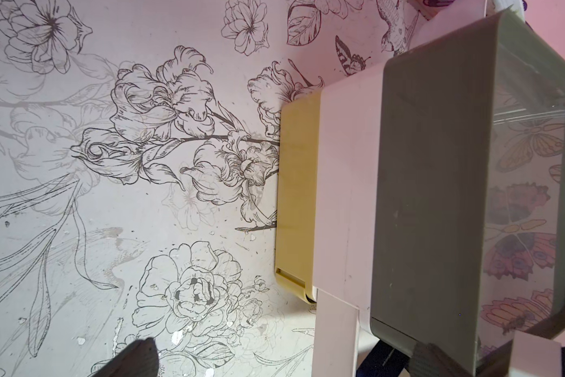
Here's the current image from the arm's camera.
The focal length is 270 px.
- Is the blue box at column 377, row 368 less than 12 cm from where the fingers end? Reply YES or NO.
- NO
